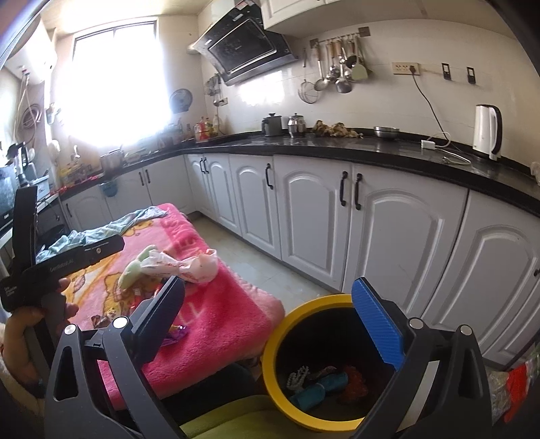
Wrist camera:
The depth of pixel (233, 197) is 1338 millimetres.
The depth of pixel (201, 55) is 1939 millimetres.
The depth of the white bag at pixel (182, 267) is 370 millimetres.
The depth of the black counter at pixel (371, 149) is 581 millimetres.
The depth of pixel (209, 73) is 1951 millimetres.
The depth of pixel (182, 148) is 1812 millimetres.
